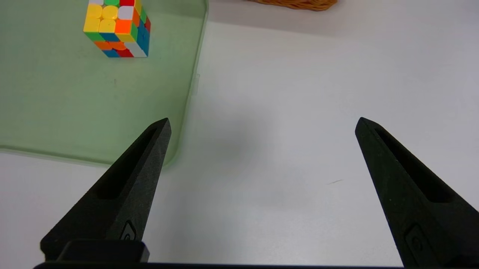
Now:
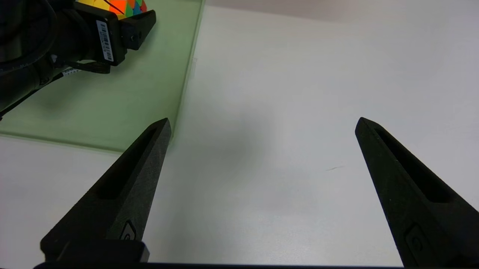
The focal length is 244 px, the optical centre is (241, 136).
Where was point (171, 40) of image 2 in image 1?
[174, 55]
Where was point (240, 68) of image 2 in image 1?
[242, 84]
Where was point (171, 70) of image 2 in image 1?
[174, 85]
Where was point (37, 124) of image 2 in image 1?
[36, 137]
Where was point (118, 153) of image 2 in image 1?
hidden
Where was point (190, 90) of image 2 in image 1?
[191, 106]
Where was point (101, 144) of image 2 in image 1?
[101, 159]
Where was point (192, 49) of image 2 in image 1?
[195, 64]
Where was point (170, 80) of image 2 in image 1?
[172, 95]
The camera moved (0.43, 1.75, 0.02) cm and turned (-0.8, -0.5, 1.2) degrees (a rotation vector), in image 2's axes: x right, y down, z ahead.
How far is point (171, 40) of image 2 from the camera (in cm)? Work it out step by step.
Same point in image 1: (174, 55)
Lens distortion: small
With the camera's turn undone = (174, 55) rotated by (0.8, 0.5, -1.2) degrees = (174, 53)
Parallax in y = 53 - 40 = 13 px
Pixels from centre = 53 - 136 = -83 px
Depth = (focal length * move down - pixels from centre * move ahead) / parallax = (244 * 1.75 - (-83) * 0.02) / 13 = (427 - (-1.66)) / 13 = 428.66 / 13 = 33.0 cm
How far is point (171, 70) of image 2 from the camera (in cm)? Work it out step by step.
Same point in image 1: (174, 85)
Lens distortion: small
With the camera's turn undone = (174, 85) rotated by (0.8, 0.5, -1.2) degrees = (175, 83)
Parallax in y = 83 - 70 = 13 px
Pixels from centre = 83 - 136 = -53 px
Depth = (focal length * move down - pixels from centre * move ahead) / parallax = (244 * 1.75 - (-53) * 0.02) / 13 = (427 - (-1.06)) / 13 = 428.06 / 13 = 32.9 cm
